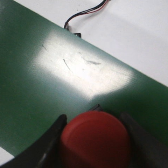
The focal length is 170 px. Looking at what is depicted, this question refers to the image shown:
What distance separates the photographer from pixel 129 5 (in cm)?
25.7

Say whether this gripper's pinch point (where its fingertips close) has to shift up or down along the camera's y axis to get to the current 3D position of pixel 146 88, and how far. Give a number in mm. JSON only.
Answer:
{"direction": "up", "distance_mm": 25}

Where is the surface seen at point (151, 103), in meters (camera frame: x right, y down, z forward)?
(0.070, 0.020, 0.176)

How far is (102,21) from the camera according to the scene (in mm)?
261

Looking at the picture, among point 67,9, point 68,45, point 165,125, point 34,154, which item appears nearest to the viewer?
point 34,154

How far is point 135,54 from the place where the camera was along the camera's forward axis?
0.250 meters

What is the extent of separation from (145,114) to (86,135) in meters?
0.110

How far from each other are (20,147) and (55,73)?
88mm

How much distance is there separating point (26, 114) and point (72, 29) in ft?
0.479

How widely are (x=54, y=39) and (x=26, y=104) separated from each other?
0.260ft

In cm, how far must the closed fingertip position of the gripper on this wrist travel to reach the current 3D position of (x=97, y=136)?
3.2

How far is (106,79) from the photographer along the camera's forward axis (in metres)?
0.186

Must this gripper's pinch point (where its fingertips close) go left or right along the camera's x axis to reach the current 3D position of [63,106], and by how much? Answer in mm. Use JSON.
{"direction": "left", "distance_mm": 30}

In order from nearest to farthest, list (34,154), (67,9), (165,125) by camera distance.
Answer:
(34,154) → (165,125) → (67,9)

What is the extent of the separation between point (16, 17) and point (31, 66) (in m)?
0.062

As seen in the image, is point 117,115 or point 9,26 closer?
point 117,115

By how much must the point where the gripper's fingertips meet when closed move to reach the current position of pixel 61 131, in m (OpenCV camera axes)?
(-0.020, -0.004, -0.023)

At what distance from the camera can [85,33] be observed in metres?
0.264

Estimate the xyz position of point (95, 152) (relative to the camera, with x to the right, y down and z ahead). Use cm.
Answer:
(0.5, 3.3, 8.2)

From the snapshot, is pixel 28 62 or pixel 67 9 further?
pixel 67 9

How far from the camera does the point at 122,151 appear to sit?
0.085 meters

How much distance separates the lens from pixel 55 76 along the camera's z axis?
195 millimetres

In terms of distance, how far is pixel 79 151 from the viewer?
3.29 inches

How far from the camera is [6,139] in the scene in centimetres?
19.8

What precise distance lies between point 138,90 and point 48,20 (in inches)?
5.12

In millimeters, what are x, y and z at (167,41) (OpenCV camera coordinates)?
(122, -62, 245)
